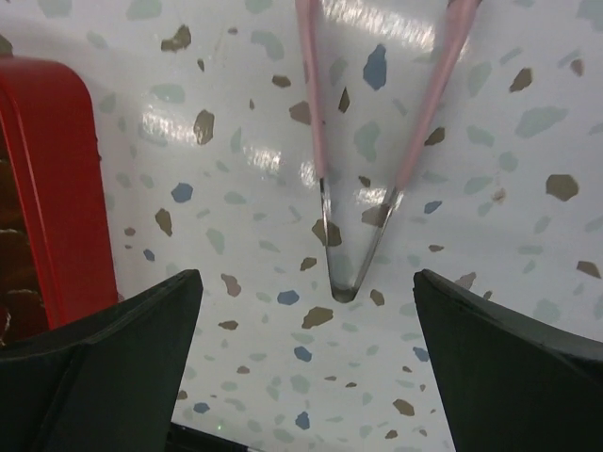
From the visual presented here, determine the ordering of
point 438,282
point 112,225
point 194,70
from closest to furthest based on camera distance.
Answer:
1. point 438,282
2. point 194,70
3. point 112,225

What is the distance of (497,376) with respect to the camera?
0.083 meters

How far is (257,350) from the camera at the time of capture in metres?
0.285

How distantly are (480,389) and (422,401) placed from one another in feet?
0.726

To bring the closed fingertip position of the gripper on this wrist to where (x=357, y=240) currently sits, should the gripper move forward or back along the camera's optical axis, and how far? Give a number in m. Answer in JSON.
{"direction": "forward", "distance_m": 0.086}

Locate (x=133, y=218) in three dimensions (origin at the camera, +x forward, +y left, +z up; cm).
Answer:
(25.0, 11.9, 0.9)

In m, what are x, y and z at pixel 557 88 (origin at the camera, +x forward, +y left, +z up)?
(0.186, -0.126, 0.073)

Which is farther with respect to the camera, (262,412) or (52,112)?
(262,412)

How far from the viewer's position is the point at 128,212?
24.8 cm

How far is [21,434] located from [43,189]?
17.0 centimetres

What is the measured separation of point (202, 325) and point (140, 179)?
0.384ft

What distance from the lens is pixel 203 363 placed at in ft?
0.978

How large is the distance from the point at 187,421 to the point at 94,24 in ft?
1.026

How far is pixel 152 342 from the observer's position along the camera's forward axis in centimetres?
10.2

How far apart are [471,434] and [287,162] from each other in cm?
16.6

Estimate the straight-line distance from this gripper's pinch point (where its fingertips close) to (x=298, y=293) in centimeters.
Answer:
11.2

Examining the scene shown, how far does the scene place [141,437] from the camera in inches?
3.82

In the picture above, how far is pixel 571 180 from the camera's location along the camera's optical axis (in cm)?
20.4

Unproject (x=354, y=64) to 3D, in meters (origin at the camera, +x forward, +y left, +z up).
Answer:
(0.194, -0.024, 0.088)

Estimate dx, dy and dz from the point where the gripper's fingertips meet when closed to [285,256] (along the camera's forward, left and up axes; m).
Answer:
(0.098, 0.014, 0.001)

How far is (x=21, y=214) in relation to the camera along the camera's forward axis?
23.9cm

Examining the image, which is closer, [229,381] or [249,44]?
[249,44]

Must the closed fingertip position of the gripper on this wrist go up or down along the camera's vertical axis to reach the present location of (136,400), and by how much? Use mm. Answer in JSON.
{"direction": "down", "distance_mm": 25}

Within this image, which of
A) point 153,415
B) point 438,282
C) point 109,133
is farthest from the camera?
point 109,133

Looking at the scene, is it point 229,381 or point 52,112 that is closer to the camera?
point 52,112

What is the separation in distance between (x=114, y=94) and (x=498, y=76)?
213 millimetres

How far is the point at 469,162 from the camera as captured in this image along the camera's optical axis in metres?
0.207
